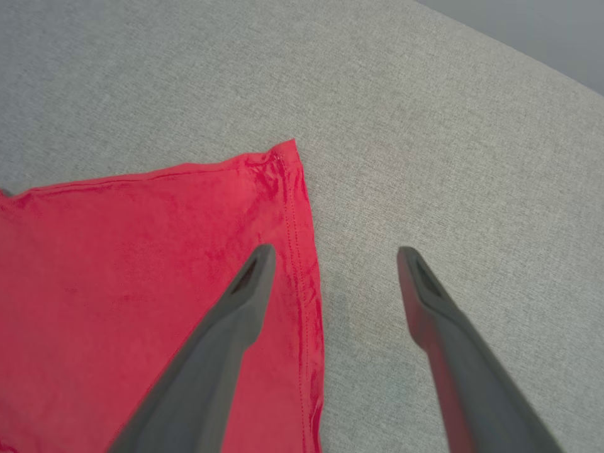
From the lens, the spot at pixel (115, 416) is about 197 mm away.
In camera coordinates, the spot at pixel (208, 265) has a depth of 217 mm.
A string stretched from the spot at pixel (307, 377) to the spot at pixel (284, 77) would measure 223 mm.
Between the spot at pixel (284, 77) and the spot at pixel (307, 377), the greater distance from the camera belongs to the spot at pixel (284, 77).
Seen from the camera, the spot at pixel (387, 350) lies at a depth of 213 mm.
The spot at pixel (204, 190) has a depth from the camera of 226 mm.
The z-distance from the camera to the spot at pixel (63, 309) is 212 mm.
